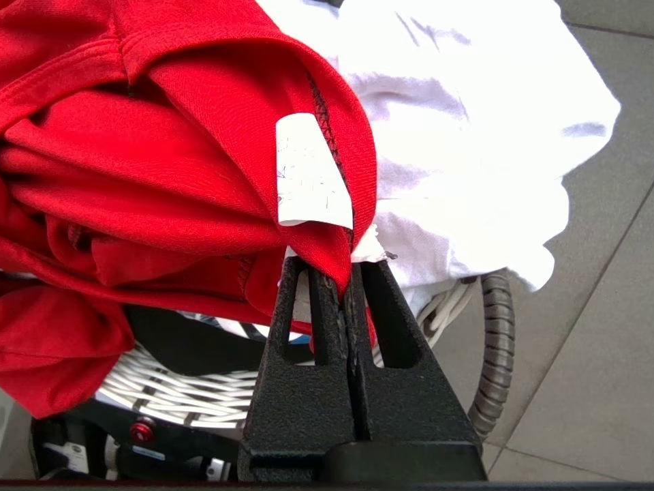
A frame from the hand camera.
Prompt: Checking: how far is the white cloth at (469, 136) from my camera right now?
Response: The depth is 18.3cm.

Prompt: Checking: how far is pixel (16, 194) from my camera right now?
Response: The depth is 16.7cm.

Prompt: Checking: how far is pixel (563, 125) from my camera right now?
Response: The depth is 17.6cm.

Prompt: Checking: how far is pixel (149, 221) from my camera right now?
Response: The depth is 14.9cm.

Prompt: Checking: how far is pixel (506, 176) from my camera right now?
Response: The depth is 18.6cm.

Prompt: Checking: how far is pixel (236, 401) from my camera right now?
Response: The depth is 33.2cm.

